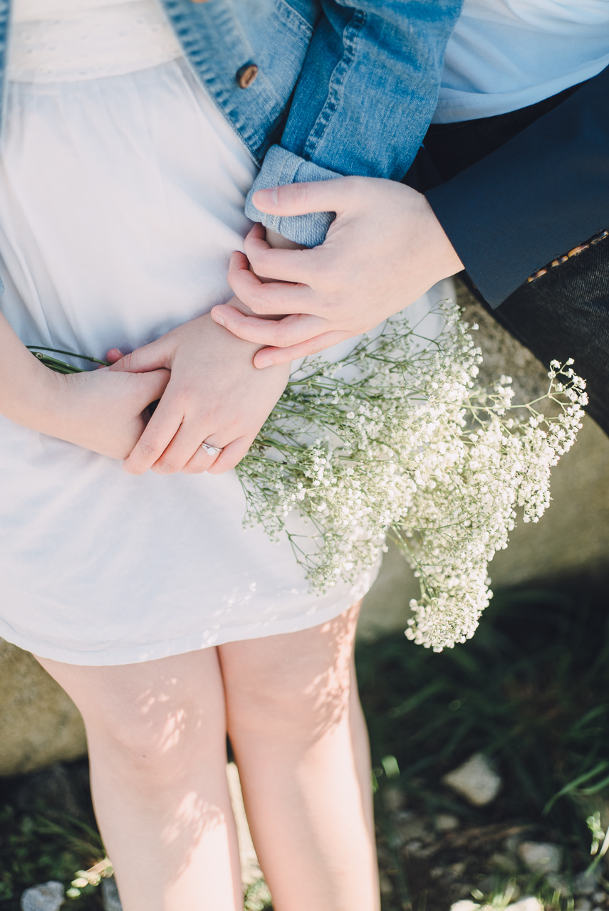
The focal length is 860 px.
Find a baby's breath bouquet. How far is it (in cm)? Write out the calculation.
Position in the image: (406, 465)
Edges: (50, 365), (556, 461)
Apparent size = √((556 − 50)² + (461 − 365)²) = 515 px
Real size ≈ 42.4 cm
Distance = focal length × real size ÷ apparent size = 860 × 42.4 ÷ 515 = 70.8 cm
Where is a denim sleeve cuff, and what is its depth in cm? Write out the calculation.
Position in the image: (283, 176)
Edges: (273, 146), (308, 246)
Apparent size = √((308 − 273)² + (246 − 146)²) = 106 px
Real size ≈ 7.9 cm
Distance = focal length × real size ÷ apparent size = 860 × 7.9 ÷ 106 = 64.1 cm
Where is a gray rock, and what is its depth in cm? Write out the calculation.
Position in the image: (475, 781)
Edges: (449, 771), (498, 789)
Apparent size = √((498 − 449)² + (789 − 771)²) = 52 px
Real size ≈ 6.1 cm
Distance = focal length × real size ÷ apparent size = 860 × 6.1 ÷ 52 = 100.9 cm
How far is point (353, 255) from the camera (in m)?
0.63
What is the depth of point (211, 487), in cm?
70.5
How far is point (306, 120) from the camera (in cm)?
63.4
